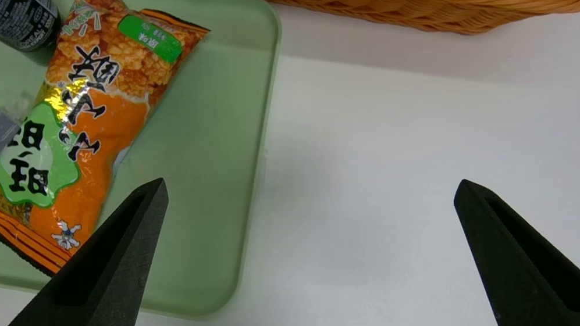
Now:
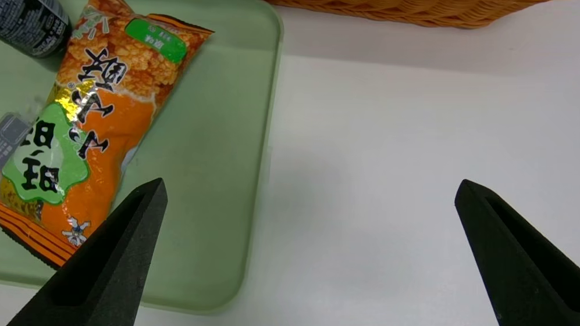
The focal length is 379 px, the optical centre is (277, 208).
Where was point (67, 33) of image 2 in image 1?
[56, 27]
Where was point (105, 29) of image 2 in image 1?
[97, 26]
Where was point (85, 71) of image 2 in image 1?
[76, 70]
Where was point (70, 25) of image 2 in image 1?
[59, 19]
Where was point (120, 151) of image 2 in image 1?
[112, 152]
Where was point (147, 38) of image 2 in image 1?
[141, 36]
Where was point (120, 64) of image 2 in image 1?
[113, 63]
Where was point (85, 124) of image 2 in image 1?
[75, 125]
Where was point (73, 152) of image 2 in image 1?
[63, 154]
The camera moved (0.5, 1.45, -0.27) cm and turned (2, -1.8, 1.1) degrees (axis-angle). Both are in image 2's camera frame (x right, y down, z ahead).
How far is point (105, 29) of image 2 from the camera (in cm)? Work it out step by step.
Same point in image 1: (97, 26)
Lens distortion: small
Without the rotation = (97, 26) rotated by (-2, 1.8, -1.1) degrees = (111, 48)
Parallax in y = 48 - 29 = 19 px
Pixels from centre = 48 - 208 = -160 px
Depth = (focal length * move down - pixels from centre * move ahead) / parallax = (379 * 1.45 - (-160) * (-0.27)) / 19 = (549.55 - 43.2) / 19 = 506.35 / 19 = 26.7 cm
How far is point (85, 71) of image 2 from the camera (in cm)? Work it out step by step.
Same point in image 1: (76, 70)
Lens distortion: small
Without the rotation = (76, 70) rotated by (-2, 1.8, -1.1) degrees = (91, 90)
Parallax in y = 90 - 71 = 19 px
Pixels from centre = 90 - 208 = -118 px
Depth = (focal length * move down - pixels from centre * move ahead) / parallax = (379 * 1.45 - (-118) * (-0.27)) / 19 = (549.55 - 31.86) / 19 = 517.69 / 19 = 27.2 cm
